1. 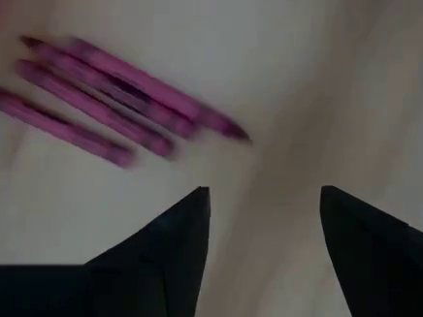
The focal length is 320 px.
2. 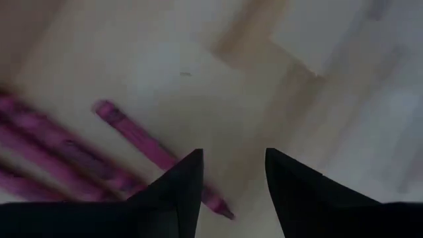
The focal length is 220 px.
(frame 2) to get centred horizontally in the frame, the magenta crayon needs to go right.
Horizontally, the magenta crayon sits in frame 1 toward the left.
